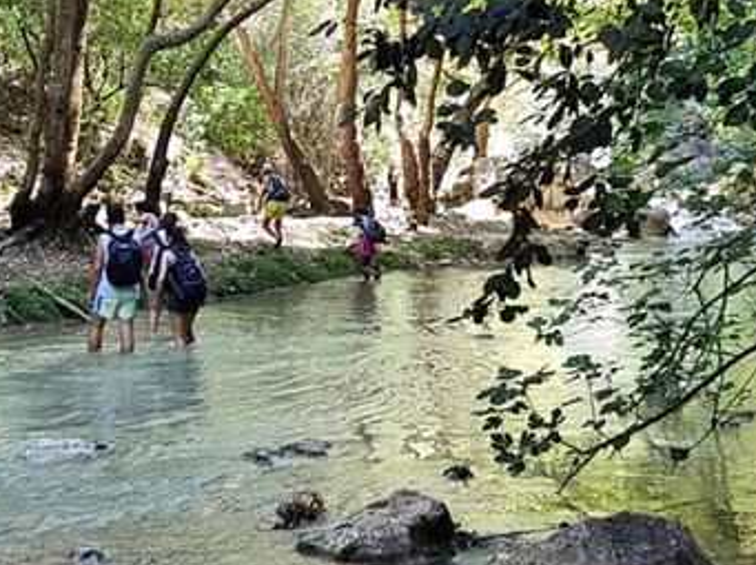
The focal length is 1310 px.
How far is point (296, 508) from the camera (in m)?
7.78
